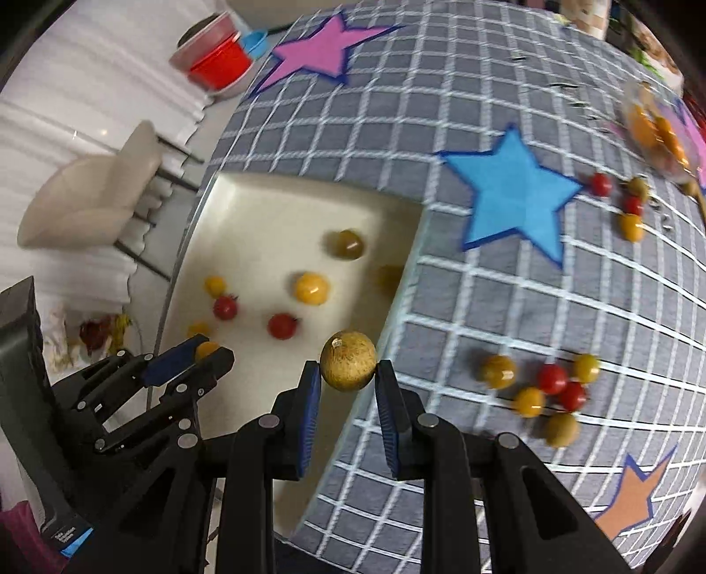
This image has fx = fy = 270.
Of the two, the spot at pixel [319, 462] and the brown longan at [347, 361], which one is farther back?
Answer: the spot at pixel [319, 462]
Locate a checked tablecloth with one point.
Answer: [486, 309]
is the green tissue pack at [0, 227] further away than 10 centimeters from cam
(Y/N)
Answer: I'd need a view that shows the green tissue pack, and this one doesn't.
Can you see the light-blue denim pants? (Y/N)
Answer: N
